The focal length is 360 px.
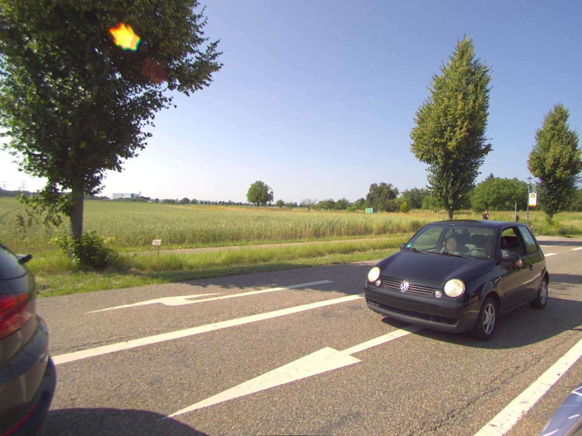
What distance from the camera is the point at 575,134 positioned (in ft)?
106

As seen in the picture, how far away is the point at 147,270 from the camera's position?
9.31 metres

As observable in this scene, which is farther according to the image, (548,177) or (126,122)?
(548,177)

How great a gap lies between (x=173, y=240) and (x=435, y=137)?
14563 mm

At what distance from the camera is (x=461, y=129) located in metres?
19.0

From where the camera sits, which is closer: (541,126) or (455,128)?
(455,128)

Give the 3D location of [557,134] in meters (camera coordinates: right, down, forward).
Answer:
(24.39, -7.34, 32.79)

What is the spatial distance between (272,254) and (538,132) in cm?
3357

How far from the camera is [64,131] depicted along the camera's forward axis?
769cm

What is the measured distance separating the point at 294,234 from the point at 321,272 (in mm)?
11166

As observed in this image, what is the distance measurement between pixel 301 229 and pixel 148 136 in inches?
465

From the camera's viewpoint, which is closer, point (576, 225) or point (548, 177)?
point (548, 177)

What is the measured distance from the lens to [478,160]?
20844 mm

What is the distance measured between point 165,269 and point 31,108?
4728 mm

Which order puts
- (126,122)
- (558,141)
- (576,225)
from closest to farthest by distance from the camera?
1. (126,122)
2. (558,141)
3. (576,225)

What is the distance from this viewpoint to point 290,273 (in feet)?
29.7

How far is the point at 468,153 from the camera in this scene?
2009 centimetres

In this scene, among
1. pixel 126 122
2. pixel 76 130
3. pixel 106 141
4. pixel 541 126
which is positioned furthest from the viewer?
pixel 541 126

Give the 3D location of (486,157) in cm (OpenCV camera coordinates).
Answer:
(1113, -330, 2039)

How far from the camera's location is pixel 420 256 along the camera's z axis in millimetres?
5058

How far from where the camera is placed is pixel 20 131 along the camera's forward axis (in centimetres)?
780

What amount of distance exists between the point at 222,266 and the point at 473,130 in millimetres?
15691

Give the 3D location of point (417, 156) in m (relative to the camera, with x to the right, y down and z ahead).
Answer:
(7.62, -3.56, 21.68)
